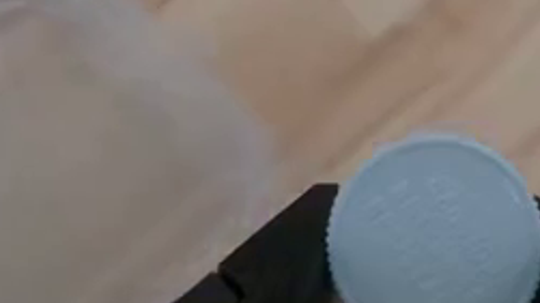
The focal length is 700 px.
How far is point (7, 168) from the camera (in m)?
0.23
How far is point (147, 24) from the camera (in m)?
0.25
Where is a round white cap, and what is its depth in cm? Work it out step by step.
Position in the image: (433, 231)
Endpoints: (339, 294), (531, 198)
Span in the image = √((531 − 339)² + (294 − 198)²) = 215 px
Actual span ≈ 2.7 cm
Depth = focal length × actual span ÷ span in the image = 700 × 2.7 ÷ 215 = 8.8 cm
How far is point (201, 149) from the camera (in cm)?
24.0
